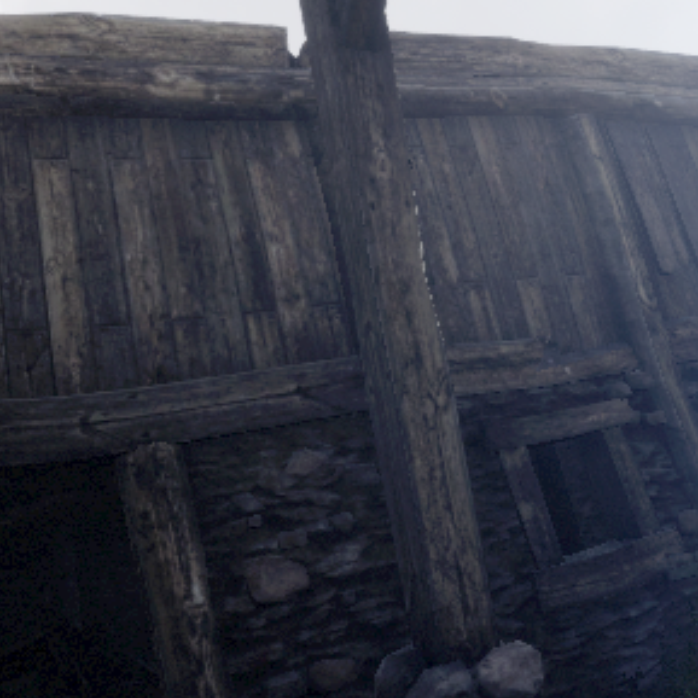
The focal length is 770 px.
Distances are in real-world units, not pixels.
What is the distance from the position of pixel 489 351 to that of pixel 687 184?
2997 millimetres

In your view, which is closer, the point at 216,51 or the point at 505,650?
the point at 505,650

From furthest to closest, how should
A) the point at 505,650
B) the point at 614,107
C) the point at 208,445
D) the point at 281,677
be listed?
the point at 614,107 > the point at 208,445 > the point at 281,677 > the point at 505,650

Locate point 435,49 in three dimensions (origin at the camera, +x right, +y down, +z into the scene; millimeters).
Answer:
(818, -2609, 6951)

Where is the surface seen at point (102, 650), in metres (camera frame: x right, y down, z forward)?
(-2.76, 3.51, 9.26)

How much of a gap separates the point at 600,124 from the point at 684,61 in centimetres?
146

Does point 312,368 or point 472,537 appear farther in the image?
point 312,368

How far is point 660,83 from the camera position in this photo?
755cm

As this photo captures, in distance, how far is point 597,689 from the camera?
525 centimetres

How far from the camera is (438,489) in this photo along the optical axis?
321 cm

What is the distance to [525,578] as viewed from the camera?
5417 mm

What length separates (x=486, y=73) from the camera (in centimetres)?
700

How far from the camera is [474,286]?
6.21m

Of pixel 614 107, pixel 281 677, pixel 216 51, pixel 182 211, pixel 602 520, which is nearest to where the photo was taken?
pixel 281 677

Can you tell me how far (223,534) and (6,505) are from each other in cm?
449

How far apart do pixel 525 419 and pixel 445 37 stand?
3540 mm

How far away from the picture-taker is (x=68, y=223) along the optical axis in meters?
5.65

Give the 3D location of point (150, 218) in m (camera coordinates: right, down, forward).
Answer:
(-1.32, -0.89, 5.79)

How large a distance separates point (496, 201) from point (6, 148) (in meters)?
3.60

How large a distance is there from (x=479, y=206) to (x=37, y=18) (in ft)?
11.4

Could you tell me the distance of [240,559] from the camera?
504 cm

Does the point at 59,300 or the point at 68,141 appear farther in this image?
the point at 68,141

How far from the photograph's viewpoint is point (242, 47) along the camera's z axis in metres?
6.48
